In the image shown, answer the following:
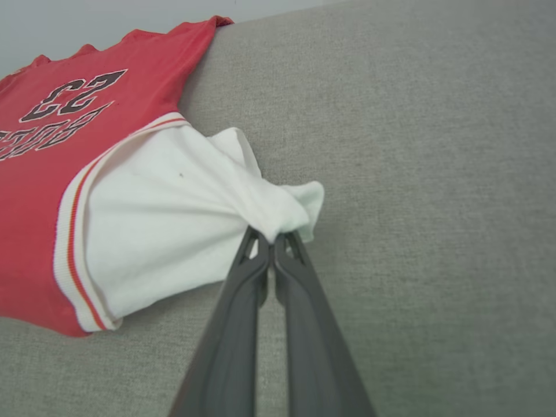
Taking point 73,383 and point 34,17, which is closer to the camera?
point 73,383

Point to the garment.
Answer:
(14, 150)

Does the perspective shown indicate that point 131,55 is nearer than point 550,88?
No

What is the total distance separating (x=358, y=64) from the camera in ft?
0.74

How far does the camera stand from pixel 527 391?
110 mm

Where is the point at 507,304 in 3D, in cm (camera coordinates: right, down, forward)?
(10.2, 4.3, 12.6)

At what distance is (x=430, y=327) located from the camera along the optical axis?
0.13 m

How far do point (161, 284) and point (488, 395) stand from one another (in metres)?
0.15

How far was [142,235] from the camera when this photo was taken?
12.6cm

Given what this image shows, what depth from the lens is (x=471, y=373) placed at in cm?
11.6

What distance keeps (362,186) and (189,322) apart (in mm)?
121

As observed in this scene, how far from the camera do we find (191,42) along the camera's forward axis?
0.28m

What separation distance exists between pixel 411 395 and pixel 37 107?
38.8 centimetres

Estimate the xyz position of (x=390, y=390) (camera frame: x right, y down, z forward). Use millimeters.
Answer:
(47, 77, 119)

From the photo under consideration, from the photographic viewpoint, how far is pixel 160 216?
0.13 metres

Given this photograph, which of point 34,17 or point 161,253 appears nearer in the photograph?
point 161,253

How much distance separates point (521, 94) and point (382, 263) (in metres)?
0.16

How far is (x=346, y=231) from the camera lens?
0.15 m
